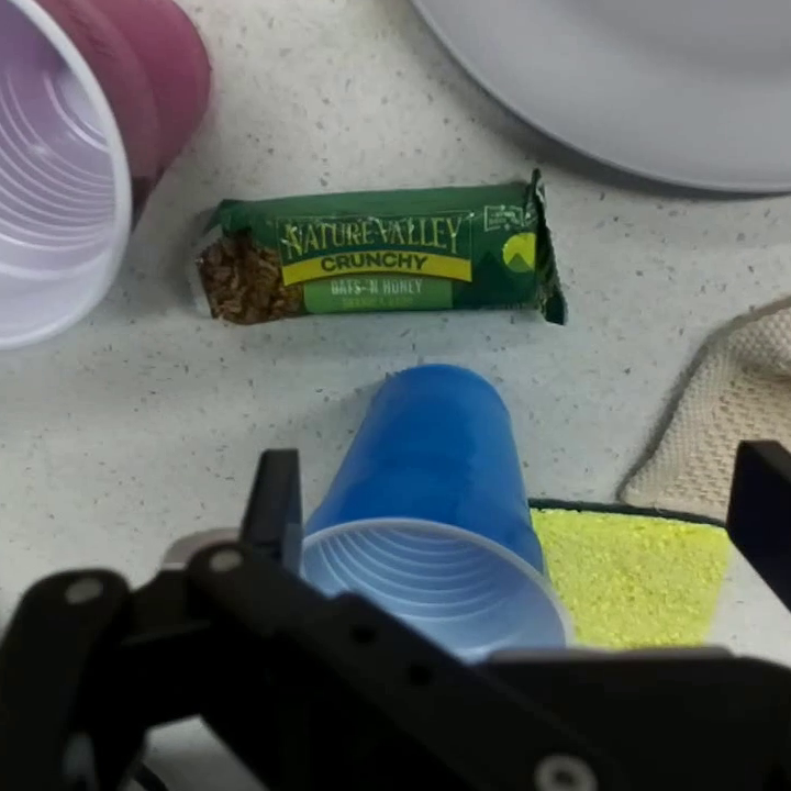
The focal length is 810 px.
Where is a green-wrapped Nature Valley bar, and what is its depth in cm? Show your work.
Position in the image: (375, 252)
Edges: (192, 281), (552, 246)
Span in pixels = √((552 - 192)² + (281 - 246)²) = 362 px
True span ≈ 12.7 cm
Depth = focal length · true span / span in pixels = 810 · 12.7 / 362 = 28.4 cm
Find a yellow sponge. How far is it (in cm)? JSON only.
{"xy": [633, 578], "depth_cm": 34.3}
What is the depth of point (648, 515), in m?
0.334
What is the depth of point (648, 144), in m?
0.256
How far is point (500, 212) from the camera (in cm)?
26.9
